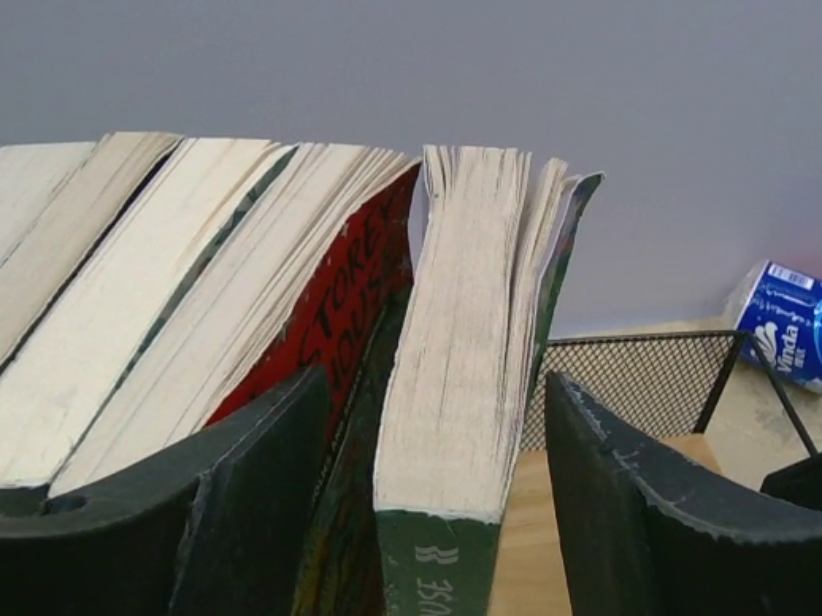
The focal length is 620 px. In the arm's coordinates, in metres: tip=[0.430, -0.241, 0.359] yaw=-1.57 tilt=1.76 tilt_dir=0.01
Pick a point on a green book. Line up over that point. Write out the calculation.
Green book: pixel (459, 343)
Spot straight below the gripper: (434, 386)
Offset right in the picture ≈ 0.005 m
Offset up in the picture ≈ -0.009 m, ignoring height (the point only appears above the landing spot because of the viewpoint)
Picture right, in the arm's axes = (cos(yaw), sin(yaw)) = (cos(-1.57), sin(-1.57)) = (0.001, -1.000)
Picture up, in the arm's axes = (-sin(yaw), cos(yaw)) = (1.000, 0.001)
Move = offset right * picture right + offset up * picture up = 0.005 * (0.001, -1.000) + (-0.009) * (1.000, 0.001) = (-0.009, -0.005) m
Goal = tip + move = (0.430, -0.241) + (-0.009, -0.005) = (0.421, -0.246) m
Length of the move = sqrt((-0.009)^2 + (-0.005)^2) = 0.010 m
Lined up before the move (within 0.02 m)? 0.010 < 0.02, so yes
